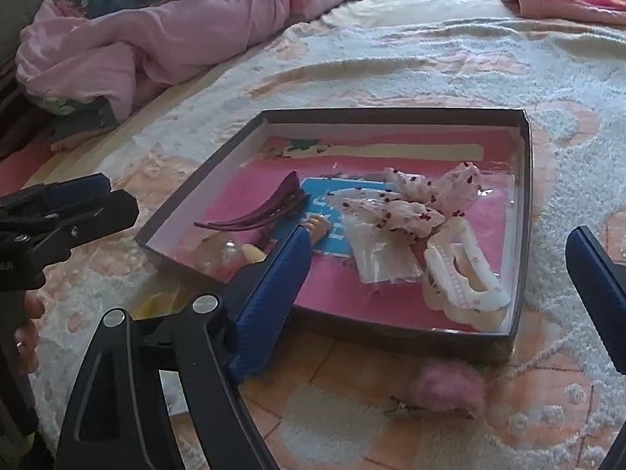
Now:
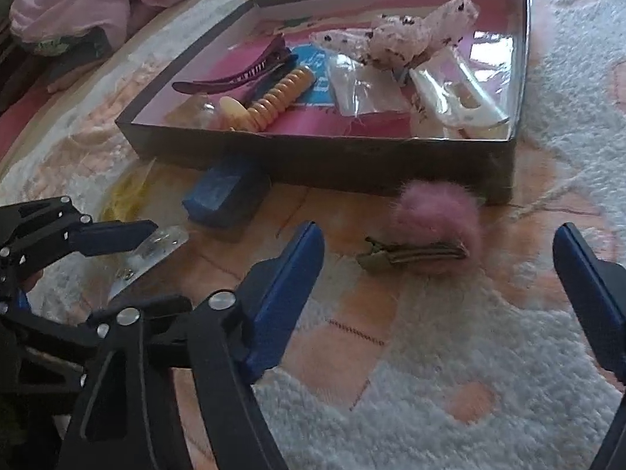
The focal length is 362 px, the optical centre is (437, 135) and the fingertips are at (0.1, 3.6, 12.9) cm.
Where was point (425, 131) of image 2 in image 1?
[438, 303]
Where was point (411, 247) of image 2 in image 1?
[430, 410]
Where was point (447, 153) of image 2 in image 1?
[459, 343]
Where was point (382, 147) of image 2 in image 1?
[403, 333]
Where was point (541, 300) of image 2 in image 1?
[530, 443]
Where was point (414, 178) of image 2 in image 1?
[430, 356]
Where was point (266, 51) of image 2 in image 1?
[281, 191]
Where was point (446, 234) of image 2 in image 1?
[459, 407]
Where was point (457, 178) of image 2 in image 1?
[467, 358]
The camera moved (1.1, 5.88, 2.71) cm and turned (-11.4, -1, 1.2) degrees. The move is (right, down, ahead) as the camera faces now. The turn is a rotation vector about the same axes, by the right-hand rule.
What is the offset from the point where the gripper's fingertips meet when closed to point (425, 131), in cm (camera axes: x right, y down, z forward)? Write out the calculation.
Match in image 1: (438, 303)
Lens distortion: too large to triangulate
Depth: about 18.2 cm
Right of the camera = (x - centre x) * depth / focal length = (425 - 437) * 18.2 / 362 = -0.6 cm
Down from the camera = (y - centre y) * depth / focal length = (131 - 135) * 18.2 / 362 = -0.2 cm
From the fingertips = (right, down, depth) - fingertips = (-0.6, -0.2, 18.2) - (0.1, 3.6, 12.9) = (-0.7, -3.8, 5.3) cm
If I closed now, would that point be between the fingertips? no
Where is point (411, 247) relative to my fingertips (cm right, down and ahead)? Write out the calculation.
Match in image 1: (430, 410)
Lens distortion: too large to triangulate
Depth: about 13.1 cm
Right of the camera: about -1.0 cm
Down from the camera: about 4.2 cm
From the fingertips = (right, down, depth) - fingertips = (-1.0, 4.2, 13.1) - (0.1, 3.6, 12.9) = (-1.1, 0.6, 0.2) cm
If I closed now, would that point be between the fingertips? yes
